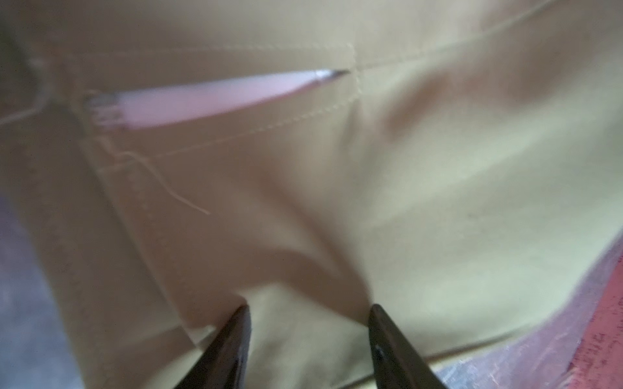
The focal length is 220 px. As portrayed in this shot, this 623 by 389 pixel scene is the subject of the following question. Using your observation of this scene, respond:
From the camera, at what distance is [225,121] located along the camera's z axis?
75 mm

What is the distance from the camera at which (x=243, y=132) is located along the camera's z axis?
0.255ft

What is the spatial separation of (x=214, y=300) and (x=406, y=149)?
0.093 meters

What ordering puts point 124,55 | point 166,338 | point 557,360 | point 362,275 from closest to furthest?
point 124,55 → point 166,338 → point 362,275 → point 557,360

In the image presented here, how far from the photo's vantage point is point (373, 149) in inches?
3.24

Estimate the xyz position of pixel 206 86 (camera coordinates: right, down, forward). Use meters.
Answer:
(-0.033, -0.032, 0.071)

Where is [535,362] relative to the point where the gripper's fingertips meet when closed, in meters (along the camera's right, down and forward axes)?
(0.352, 0.195, 0.245)

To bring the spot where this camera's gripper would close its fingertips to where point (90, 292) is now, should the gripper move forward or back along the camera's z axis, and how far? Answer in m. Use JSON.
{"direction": "back", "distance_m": 0.021}

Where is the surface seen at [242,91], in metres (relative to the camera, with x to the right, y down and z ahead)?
(-0.023, -0.032, 0.074)

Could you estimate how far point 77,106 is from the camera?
6.1cm

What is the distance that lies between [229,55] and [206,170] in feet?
0.118

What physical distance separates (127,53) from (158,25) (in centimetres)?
1.2

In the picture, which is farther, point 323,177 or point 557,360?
point 557,360

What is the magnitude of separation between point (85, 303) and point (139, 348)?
0.025 m

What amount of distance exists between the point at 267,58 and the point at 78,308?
3.92 inches

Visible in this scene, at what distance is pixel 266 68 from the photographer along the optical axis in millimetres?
72

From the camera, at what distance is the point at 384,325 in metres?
0.079

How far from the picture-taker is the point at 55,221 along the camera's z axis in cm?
6.6

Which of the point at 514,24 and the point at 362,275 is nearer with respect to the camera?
the point at 514,24

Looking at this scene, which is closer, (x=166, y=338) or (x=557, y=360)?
(x=166, y=338)

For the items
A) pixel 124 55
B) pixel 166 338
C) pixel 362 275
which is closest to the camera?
pixel 124 55

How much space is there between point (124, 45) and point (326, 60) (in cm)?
5.9

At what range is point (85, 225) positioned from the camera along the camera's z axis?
6.9 centimetres

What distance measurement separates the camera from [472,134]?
79mm

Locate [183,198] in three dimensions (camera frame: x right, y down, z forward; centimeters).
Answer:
(-4.4, 0.2, 7.7)

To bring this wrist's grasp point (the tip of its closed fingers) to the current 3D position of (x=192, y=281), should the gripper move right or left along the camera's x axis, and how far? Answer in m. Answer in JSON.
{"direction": "left", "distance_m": 0.044}

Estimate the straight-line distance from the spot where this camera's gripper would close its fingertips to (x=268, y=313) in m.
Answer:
0.018
